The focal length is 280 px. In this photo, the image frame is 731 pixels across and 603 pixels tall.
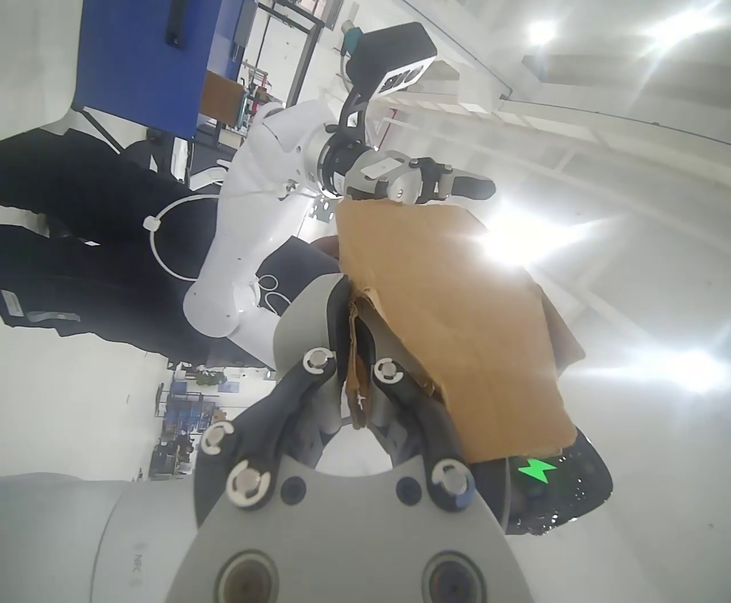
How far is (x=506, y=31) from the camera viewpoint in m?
4.394

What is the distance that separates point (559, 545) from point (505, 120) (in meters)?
6.805

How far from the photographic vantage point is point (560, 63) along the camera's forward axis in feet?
13.276

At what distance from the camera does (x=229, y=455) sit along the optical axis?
6.3 cm

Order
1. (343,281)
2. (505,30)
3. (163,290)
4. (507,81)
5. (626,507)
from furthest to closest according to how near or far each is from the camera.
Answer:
(507,81), (505,30), (626,507), (163,290), (343,281)

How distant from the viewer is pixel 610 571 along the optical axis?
226.2 centimetres

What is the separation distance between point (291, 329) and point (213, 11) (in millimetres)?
578

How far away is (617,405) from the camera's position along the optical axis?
311.2 cm

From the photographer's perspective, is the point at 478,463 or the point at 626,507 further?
the point at 626,507

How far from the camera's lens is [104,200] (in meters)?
0.574

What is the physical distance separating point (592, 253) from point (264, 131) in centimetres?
539.8

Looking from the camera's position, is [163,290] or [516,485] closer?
[516,485]

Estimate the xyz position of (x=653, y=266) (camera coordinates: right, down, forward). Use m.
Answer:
(3.895, -0.449, 3.286)

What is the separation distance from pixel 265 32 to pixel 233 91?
19.951 feet

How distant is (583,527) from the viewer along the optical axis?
266.4cm

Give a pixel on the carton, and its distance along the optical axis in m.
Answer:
(456, 320), 0.098 m

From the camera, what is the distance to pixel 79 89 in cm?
35.6

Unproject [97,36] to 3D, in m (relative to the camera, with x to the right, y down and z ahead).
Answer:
(-0.367, -0.377, 0.333)
